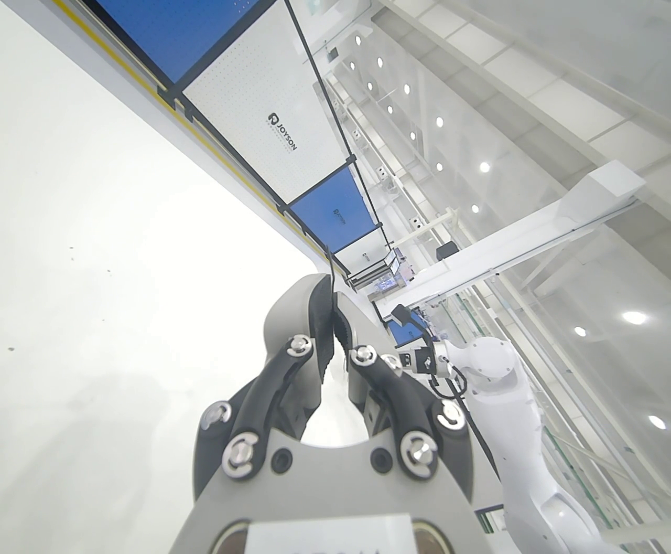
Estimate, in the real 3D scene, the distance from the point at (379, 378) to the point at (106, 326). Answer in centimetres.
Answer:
Close to 22.8 cm.
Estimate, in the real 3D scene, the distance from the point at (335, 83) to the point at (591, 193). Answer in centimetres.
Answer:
Close to 594.3 cm.
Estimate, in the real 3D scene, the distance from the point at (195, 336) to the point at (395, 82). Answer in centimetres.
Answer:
Close to 694.2 cm.
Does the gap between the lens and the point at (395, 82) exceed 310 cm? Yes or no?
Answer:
yes
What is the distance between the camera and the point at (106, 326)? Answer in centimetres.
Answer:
Around 19.1 cm.
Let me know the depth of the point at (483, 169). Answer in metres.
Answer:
Roughly 4.240 m from the viewpoint.
